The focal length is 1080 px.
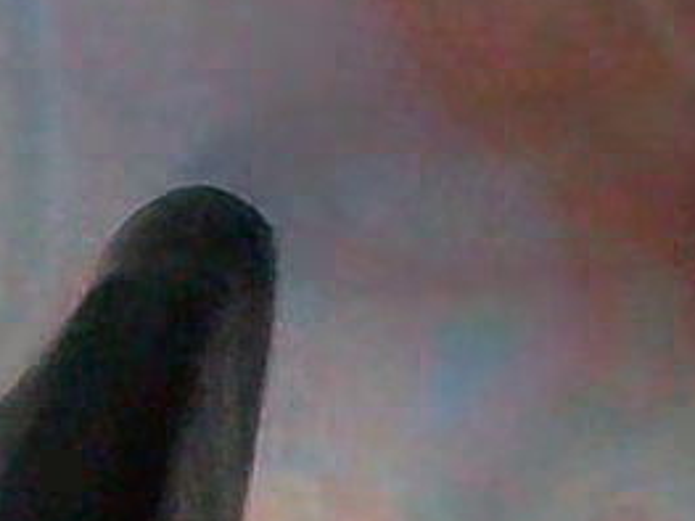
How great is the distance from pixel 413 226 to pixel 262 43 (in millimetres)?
23

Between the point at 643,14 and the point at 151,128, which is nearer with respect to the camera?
the point at 643,14

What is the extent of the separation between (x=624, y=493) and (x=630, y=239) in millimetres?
26

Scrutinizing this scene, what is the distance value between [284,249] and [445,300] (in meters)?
0.017

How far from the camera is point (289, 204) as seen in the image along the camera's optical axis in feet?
0.358

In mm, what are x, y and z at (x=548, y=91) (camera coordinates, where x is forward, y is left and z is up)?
(93, -18, 15)

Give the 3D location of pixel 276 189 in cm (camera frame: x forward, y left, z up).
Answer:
(10.9, 0.7, 0.7)

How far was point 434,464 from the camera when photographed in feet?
0.377

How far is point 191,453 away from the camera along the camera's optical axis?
66 millimetres

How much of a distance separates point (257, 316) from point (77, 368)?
26mm

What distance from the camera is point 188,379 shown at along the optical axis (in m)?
0.071

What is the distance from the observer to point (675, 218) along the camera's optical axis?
0.309 ft

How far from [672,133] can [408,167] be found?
0.026m

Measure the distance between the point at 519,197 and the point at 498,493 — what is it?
0.036 meters

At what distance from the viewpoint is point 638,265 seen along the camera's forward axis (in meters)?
0.098

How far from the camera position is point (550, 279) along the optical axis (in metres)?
0.103

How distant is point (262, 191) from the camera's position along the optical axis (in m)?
0.111

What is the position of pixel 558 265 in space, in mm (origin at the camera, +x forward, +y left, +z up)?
(102, -20, 0)

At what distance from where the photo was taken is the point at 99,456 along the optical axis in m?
0.065
